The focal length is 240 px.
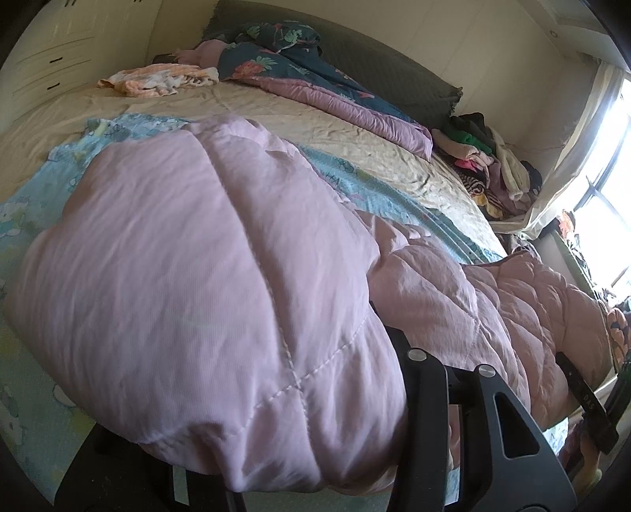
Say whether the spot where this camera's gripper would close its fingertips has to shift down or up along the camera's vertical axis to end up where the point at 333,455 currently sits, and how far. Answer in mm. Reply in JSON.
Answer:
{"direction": "down", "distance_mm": 23}

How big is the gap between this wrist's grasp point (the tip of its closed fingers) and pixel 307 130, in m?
0.704

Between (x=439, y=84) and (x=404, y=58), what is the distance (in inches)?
14.57

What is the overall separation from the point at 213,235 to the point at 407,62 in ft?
7.170

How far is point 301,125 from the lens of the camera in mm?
715

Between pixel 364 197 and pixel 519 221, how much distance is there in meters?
1.671

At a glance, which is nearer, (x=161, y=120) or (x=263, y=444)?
(x=263, y=444)

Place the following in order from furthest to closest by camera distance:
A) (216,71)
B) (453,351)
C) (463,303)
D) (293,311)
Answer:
(216,71) → (463,303) → (453,351) → (293,311)

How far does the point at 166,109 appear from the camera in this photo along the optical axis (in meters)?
0.488

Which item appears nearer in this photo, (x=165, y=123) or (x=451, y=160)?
(x=165, y=123)

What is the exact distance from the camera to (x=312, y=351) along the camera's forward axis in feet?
0.217

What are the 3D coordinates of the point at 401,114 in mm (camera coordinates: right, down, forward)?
(477, -760, 1140)

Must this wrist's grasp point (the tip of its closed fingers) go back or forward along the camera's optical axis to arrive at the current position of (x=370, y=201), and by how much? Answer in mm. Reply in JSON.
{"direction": "forward", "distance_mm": 366}

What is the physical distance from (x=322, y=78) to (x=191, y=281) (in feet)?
4.216

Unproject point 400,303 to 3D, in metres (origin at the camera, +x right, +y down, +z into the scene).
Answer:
(0.044, 0.028, 0.120)

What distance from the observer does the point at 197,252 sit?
6.7 cm

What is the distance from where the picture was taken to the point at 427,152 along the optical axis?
1133mm

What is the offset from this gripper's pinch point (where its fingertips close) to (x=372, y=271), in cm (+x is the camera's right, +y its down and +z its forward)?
(3.3, -2.3, 0.6)

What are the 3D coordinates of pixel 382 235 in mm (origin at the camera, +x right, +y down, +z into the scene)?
(46, -11, 164)

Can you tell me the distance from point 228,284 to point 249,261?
0.034 feet

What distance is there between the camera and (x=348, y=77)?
1128mm

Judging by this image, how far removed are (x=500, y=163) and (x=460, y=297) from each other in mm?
1848

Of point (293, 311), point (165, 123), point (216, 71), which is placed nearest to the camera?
point (293, 311)

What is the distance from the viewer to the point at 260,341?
6.2 cm

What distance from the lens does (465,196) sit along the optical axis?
0.993m

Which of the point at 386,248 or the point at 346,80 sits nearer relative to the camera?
the point at 386,248

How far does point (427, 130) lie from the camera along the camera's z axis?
3.829 ft
